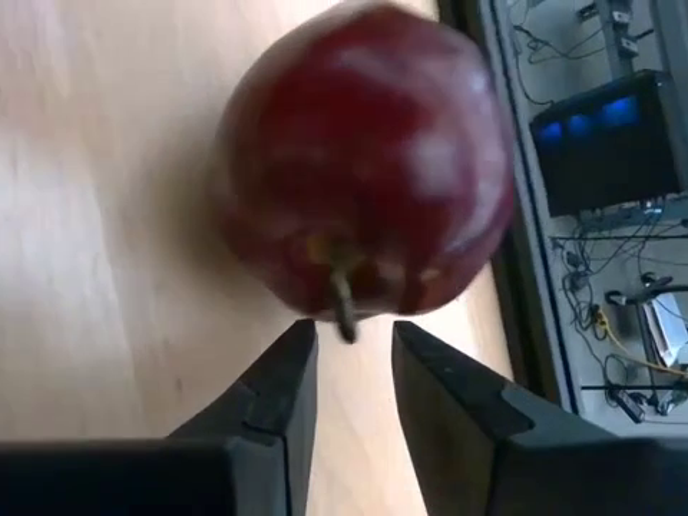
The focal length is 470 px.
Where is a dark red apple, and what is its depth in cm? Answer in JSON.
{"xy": [361, 195], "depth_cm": 9.0}
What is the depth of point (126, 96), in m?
0.12
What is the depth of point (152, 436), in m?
0.11
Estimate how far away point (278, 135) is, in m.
0.09
